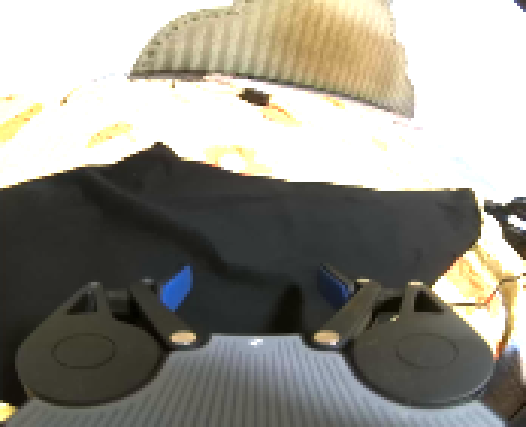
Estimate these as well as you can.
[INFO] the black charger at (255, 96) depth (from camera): 0.562 m
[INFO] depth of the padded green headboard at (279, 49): 1.008 m
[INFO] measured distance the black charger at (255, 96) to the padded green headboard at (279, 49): 0.677 m
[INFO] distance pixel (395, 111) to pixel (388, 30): 0.704 m
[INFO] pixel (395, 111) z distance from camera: 1.632 m
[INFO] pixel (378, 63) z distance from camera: 1.266 m
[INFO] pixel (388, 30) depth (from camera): 1.112 m
